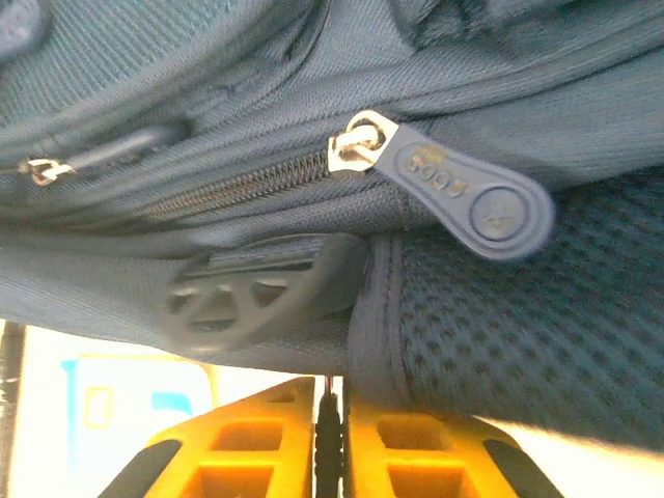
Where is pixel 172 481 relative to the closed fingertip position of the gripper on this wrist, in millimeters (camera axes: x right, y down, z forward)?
(-22, -2, -39)

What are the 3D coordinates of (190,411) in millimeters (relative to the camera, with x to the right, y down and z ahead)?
(-56, 66, 162)

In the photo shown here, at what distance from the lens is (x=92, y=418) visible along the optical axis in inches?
7.33

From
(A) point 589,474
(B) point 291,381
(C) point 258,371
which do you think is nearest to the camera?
(B) point 291,381

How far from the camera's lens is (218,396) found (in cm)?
15.9

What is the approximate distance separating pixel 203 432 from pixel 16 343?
0.646 feet

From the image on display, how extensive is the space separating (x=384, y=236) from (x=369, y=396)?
3.5cm

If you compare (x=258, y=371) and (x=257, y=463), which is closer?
(x=257, y=463)

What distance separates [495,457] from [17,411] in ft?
0.792

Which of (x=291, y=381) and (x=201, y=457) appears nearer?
(x=201, y=457)

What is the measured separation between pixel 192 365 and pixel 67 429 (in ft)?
0.277

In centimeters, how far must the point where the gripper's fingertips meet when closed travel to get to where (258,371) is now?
6.8

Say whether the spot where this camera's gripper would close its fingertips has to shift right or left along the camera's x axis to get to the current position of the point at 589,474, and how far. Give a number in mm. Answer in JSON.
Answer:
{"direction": "right", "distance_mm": 71}

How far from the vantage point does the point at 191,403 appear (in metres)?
0.162

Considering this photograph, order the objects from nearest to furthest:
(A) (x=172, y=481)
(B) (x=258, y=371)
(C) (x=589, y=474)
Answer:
(A) (x=172, y=481) → (C) (x=589, y=474) → (B) (x=258, y=371)

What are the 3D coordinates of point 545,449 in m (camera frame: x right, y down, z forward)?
(0.062, 0.058, 0.116)

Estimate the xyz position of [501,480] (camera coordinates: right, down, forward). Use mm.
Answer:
(23, 32, 54)

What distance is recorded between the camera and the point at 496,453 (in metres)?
0.060

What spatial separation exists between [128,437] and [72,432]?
3.8 centimetres

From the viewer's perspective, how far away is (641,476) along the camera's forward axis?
0.108 metres

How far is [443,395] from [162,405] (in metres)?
0.139

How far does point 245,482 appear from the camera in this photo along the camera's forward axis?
0.198 ft

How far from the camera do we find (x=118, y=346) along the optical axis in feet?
0.598

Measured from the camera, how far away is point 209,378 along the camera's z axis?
0.529ft

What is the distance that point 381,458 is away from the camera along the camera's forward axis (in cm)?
6.0

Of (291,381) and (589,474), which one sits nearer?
(291,381)

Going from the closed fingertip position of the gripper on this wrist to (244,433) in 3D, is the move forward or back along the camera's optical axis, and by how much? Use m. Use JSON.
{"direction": "back", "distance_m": 0.021}
